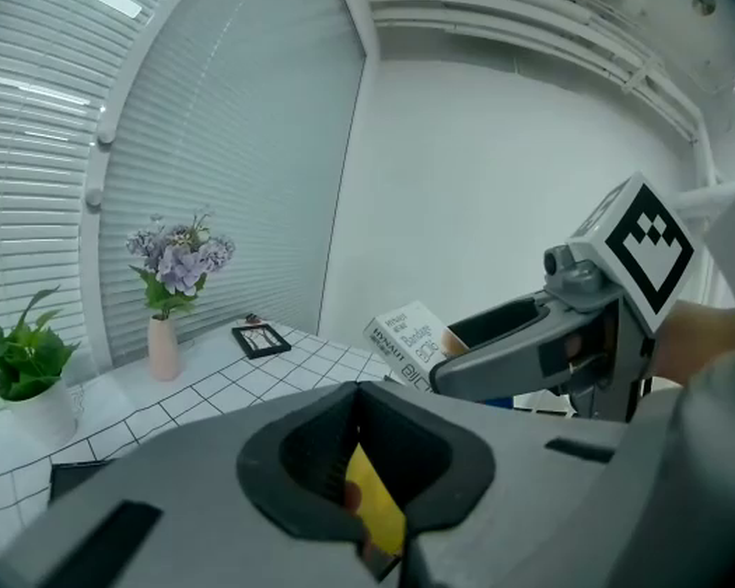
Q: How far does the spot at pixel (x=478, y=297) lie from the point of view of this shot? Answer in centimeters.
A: Estimated at 116.4 cm.
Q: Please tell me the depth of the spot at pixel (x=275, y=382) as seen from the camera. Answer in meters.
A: Approximately 0.396 m.
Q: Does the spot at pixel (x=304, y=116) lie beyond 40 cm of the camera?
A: Yes.
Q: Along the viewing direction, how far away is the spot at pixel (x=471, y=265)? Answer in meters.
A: 1.139 m or so.
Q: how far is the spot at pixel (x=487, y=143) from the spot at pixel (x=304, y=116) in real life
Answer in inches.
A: I get 41.8 in.
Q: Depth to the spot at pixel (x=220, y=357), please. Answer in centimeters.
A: The camera is 41.9 cm from the spot at pixel (x=220, y=357).
